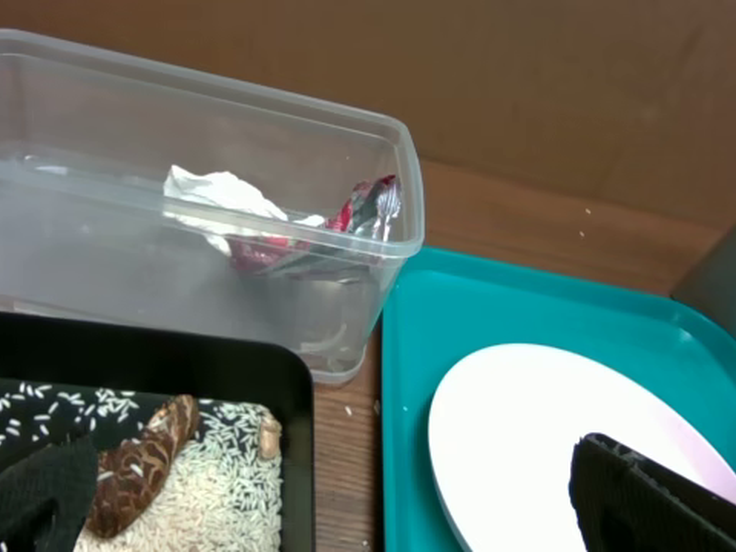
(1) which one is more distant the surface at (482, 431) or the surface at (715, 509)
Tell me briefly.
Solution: The surface at (482, 431), I'd say.
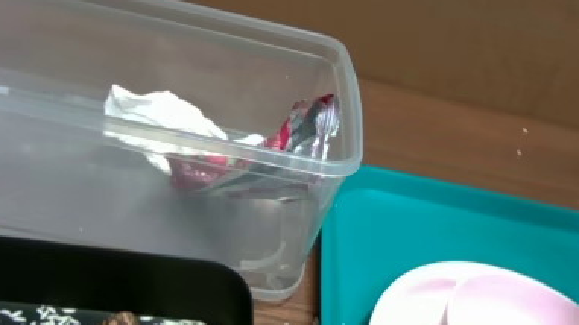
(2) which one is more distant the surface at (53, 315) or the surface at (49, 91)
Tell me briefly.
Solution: The surface at (49, 91), I'd say.
